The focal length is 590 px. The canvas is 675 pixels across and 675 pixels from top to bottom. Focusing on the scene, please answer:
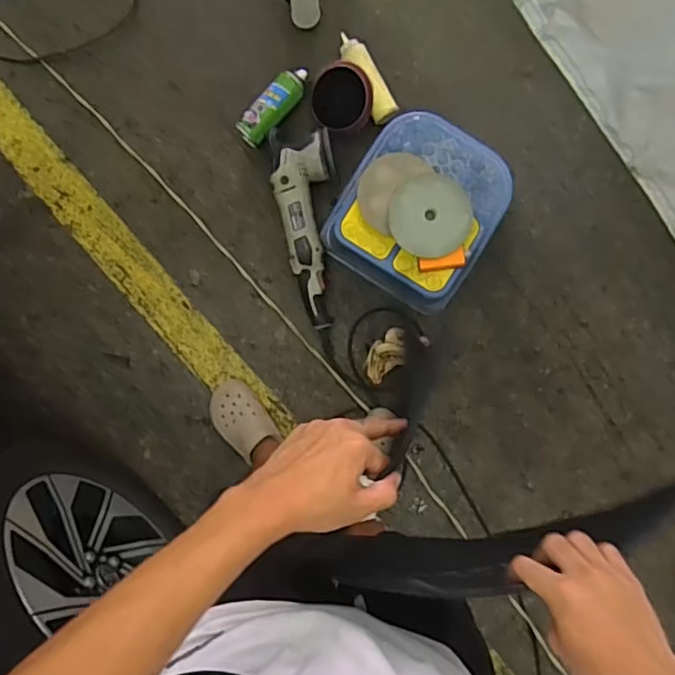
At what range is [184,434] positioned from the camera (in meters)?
1.31

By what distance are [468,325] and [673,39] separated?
662mm

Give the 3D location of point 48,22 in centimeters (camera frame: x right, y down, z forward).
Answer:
(-62.2, -67.8, 128.0)

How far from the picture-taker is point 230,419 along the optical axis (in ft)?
4.11

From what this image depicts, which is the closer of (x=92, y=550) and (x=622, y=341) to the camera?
(x=92, y=550)

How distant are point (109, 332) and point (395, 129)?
74.9cm

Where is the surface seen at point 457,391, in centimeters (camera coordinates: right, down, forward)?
(26.5, 12.0, 129.5)

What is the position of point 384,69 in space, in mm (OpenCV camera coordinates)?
(101, -577, 1284)

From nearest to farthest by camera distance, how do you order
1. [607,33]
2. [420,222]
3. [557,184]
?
1. [607,33]
2. [420,222]
3. [557,184]

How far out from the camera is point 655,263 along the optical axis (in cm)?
125.5

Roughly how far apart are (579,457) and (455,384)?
0.32 metres

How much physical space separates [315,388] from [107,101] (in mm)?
766

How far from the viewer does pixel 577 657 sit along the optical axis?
440mm

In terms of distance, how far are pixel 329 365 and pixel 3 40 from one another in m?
0.99

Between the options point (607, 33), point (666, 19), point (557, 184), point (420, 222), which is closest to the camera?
point (666, 19)

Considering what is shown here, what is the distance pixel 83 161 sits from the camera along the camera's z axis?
1.28m

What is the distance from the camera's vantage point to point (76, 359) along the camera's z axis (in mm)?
1306

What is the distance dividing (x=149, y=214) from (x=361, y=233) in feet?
1.72

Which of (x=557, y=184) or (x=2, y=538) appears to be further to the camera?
(x=557, y=184)

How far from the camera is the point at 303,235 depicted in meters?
1.23

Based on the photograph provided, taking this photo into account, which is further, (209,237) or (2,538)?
(209,237)

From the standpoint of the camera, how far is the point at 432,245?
1.02m

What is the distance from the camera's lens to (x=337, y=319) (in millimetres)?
1293
